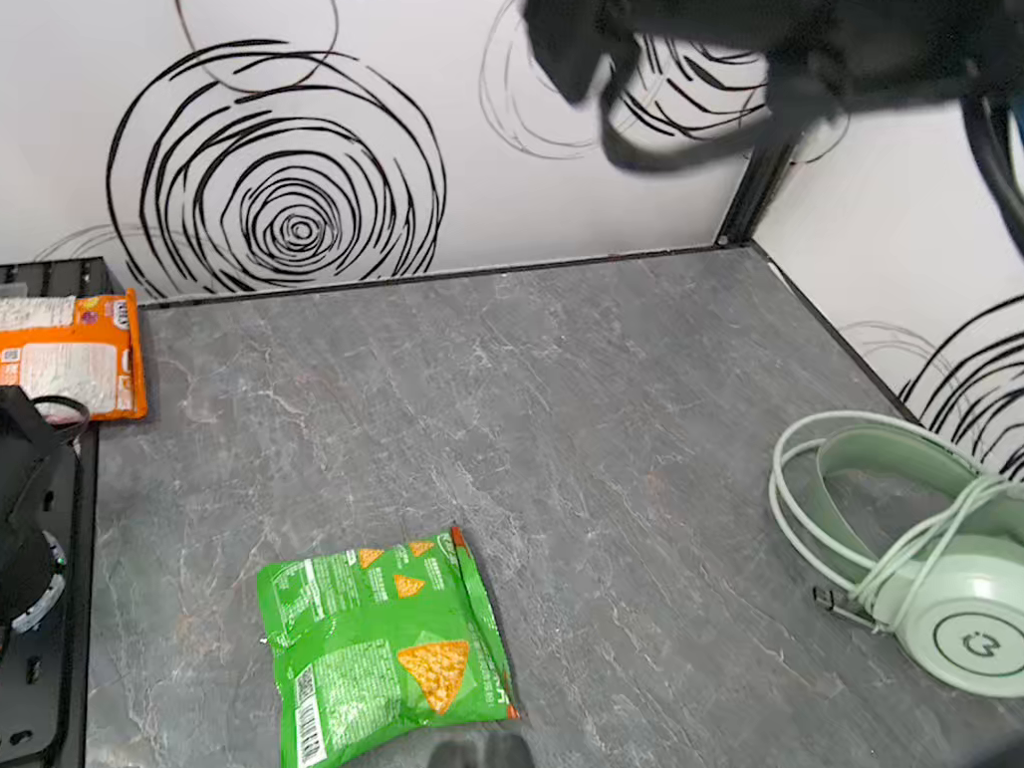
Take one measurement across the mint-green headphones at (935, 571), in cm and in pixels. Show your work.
Real size ~ 14.0 cm
Opposite edges: (898, 639), (991, 474)
Size in the image = sqrt((991 - 898)**2 + (639 - 474)**2) = 189 px
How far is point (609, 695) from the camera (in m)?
0.43
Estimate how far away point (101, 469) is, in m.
0.49
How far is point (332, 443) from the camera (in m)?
0.53
